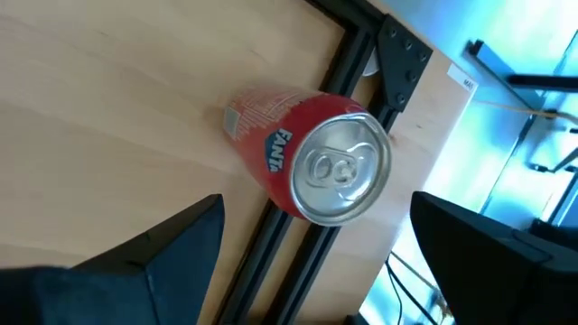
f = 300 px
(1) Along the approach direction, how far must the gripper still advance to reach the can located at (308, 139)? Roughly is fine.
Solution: ~2 centimetres
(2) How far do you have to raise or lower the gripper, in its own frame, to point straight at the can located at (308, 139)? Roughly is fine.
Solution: up 2 centimetres
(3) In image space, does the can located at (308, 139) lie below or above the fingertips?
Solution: above
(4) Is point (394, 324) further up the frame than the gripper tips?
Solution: no
